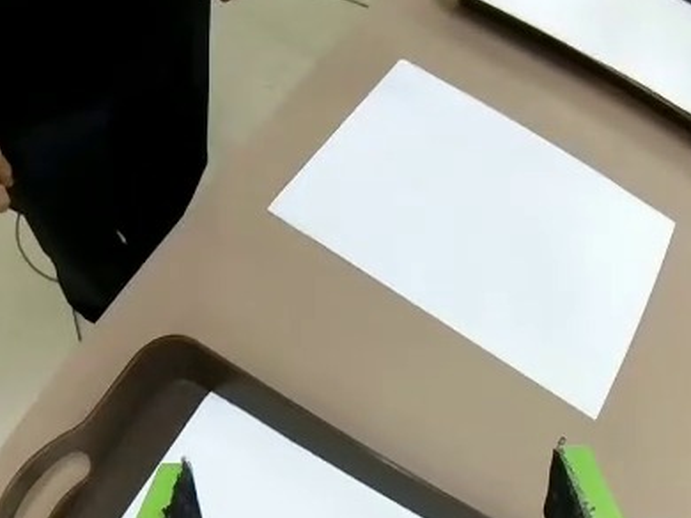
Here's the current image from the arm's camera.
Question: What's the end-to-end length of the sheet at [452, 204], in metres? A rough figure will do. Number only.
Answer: 0.30

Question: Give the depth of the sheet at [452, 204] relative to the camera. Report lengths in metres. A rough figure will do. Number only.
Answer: 0.51

